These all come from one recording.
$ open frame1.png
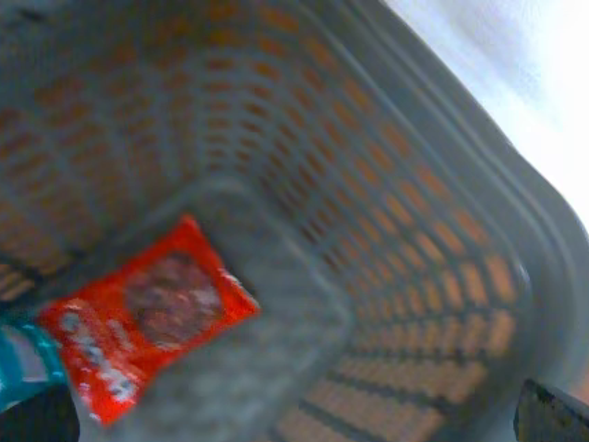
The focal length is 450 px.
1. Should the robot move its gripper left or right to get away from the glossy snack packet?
Right.
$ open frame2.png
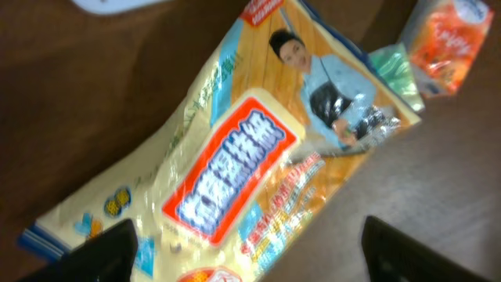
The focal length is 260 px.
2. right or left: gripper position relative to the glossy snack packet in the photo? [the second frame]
Left.
